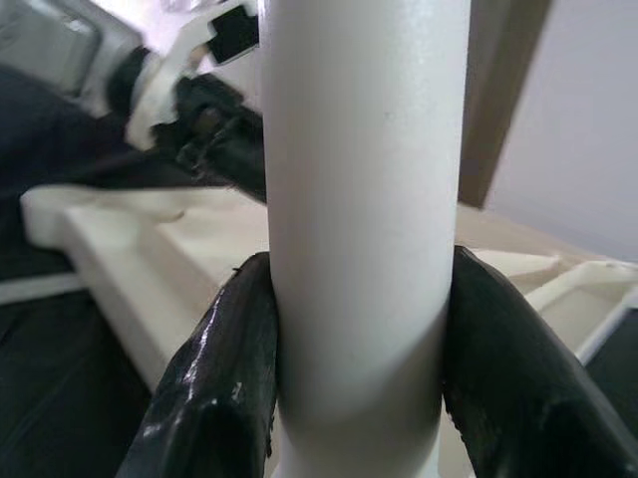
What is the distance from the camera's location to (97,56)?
237 millimetres

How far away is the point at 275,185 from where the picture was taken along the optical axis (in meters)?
0.071

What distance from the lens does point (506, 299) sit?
0.068 m

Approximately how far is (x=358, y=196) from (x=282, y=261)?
19 mm

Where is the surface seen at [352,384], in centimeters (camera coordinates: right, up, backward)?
(0.6, -2.6, -7.0)

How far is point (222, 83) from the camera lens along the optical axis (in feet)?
0.772

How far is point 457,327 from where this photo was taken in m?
0.071

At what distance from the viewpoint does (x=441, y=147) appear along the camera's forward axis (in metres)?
0.066

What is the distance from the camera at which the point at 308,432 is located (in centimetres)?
7.6

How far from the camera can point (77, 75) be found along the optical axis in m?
0.238

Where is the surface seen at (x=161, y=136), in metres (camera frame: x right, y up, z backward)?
(-0.093, 0.057, -0.241)

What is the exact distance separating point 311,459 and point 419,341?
32 millimetres

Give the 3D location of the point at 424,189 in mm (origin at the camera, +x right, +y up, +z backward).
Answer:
(17, 7, -66)

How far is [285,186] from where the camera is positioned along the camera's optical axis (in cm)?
6.9

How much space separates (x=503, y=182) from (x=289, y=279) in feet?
2.025

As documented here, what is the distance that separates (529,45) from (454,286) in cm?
63.7

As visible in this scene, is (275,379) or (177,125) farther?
(177,125)

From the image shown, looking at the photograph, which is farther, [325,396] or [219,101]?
[219,101]

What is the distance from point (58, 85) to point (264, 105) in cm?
22.8

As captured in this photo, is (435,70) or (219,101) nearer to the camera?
(435,70)

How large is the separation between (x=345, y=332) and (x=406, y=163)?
0.096 feet
